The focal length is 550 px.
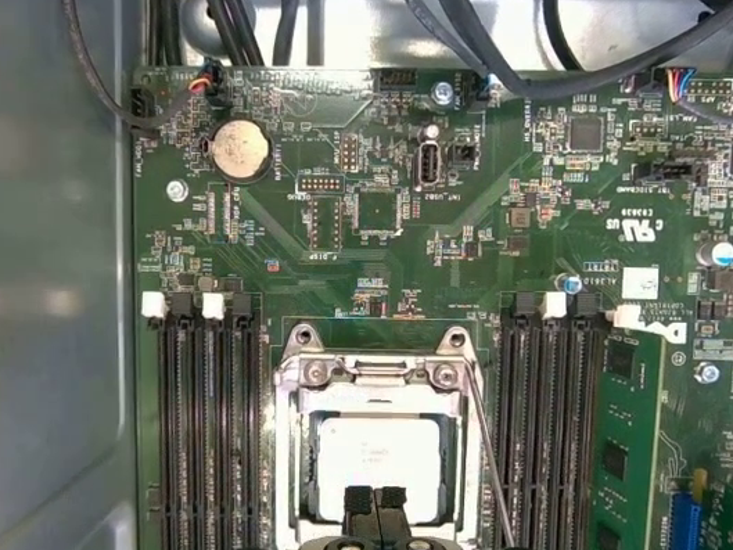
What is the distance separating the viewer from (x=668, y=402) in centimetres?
20.5

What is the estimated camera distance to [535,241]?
20.1cm

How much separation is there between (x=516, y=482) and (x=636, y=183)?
4.62 inches

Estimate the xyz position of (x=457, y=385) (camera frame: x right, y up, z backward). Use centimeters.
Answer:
(3.3, -4.0, -19.7)

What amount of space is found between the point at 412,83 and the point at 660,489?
0.577ft

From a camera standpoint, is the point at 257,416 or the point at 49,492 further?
the point at 257,416

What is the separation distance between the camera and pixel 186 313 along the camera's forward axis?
18.1 cm

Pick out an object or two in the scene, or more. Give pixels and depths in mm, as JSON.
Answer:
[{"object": "cpu cover", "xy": [374, 371], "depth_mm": 196}, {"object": "lever", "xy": [488, 457], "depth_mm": 201}, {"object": "green motherboard", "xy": [363, 207], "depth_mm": 199}]

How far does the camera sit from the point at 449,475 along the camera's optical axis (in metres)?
0.198

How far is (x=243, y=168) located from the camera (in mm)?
192

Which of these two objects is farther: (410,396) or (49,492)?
(410,396)

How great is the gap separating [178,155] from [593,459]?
185mm

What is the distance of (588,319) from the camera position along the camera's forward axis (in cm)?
19.0

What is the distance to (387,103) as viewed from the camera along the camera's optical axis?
7.82 inches

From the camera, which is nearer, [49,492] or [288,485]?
[49,492]

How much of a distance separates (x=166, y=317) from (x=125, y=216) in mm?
40

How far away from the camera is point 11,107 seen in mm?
130

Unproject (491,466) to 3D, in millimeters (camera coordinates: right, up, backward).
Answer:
(46, -70, -201)
